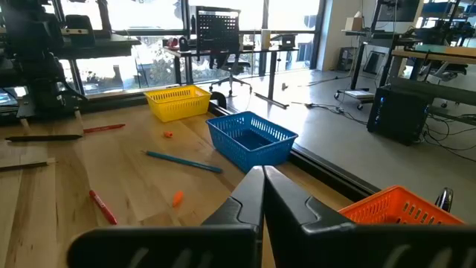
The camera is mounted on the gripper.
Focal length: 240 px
Sideways distance, fingertips to the blue stick seen at [184, 161]? Round it. 12 centimeters left.
How close are the fingertips to the red crayon seen at [103, 207], distance-wise? Round it. 31 centimeters.
How far in the gripper's pointing direction does the blue stick seen at [184, 161] lie beyond the fingertips? Round it. 29 centimeters.
